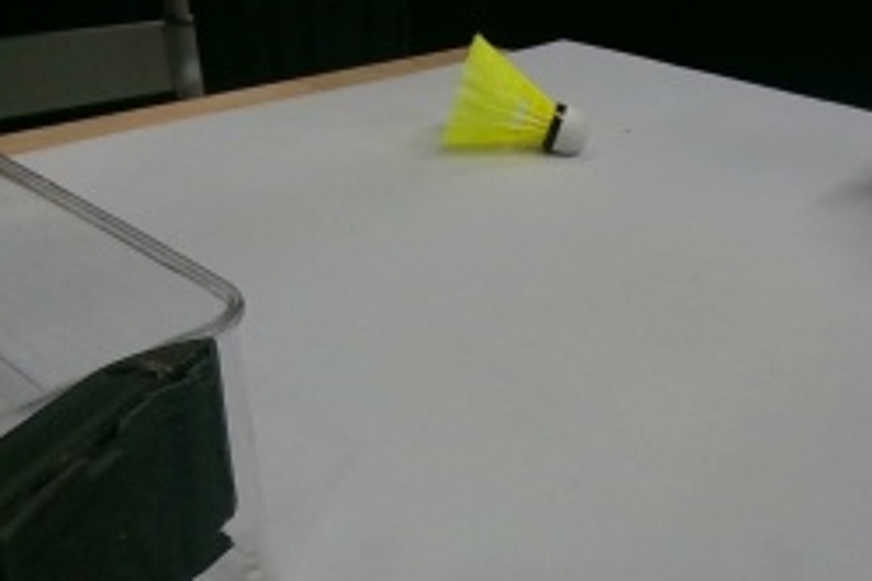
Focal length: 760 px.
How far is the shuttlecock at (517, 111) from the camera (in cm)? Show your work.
Real size ≈ 7.5 cm
Opposite edges: (458, 91), (583, 134)
Size in pixels = √((583 − 458)² + (134 − 91)²) = 132 px
Distance = focal length × real size ÷ size in pixels = 760 × 7.5 ÷ 132 = 43.2 cm
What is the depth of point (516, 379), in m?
0.254
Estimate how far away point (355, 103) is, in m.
0.504
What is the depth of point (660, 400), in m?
0.251
